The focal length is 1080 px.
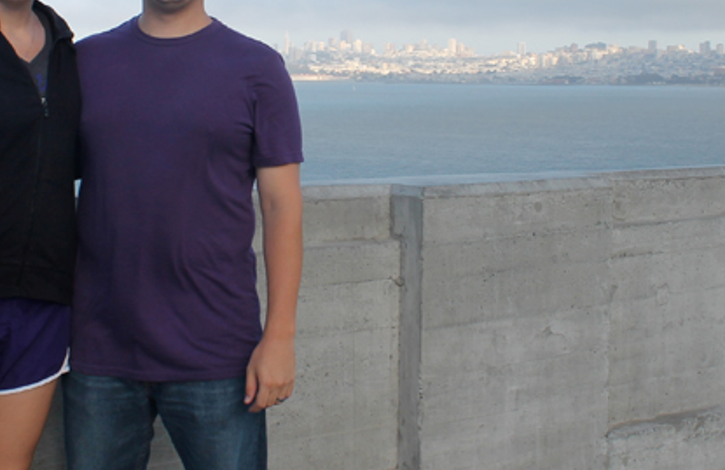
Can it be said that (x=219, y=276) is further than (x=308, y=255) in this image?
No

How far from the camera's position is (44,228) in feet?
8.13

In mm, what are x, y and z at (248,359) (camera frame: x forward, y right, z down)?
(2603, -270, 295)

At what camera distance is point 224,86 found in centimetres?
249

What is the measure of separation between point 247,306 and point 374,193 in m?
0.99

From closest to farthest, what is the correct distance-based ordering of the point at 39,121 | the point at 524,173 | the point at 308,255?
the point at 39,121 < the point at 308,255 < the point at 524,173

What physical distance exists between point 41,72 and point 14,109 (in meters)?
0.14

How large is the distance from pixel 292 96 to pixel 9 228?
27.6 inches

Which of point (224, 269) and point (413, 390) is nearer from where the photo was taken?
point (224, 269)

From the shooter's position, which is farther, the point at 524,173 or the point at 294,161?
the point at 524,173

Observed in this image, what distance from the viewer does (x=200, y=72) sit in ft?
8.21

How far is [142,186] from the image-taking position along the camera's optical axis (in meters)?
2.49

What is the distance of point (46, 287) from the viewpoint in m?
2.49

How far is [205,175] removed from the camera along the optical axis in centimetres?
250

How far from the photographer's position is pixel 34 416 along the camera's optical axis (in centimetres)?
253

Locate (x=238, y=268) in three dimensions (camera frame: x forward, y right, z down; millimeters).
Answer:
(2584, -294, 78)

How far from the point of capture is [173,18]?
8.41 ft

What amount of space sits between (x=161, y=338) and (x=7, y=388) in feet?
1.15

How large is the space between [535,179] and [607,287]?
1.66 feet

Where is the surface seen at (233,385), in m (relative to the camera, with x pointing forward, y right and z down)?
(2.59, -0.31, 0.36)

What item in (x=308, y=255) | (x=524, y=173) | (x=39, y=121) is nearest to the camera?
(x=39, y=121)

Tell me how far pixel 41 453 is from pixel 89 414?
46 centimetres

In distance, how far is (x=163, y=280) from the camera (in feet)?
8.28
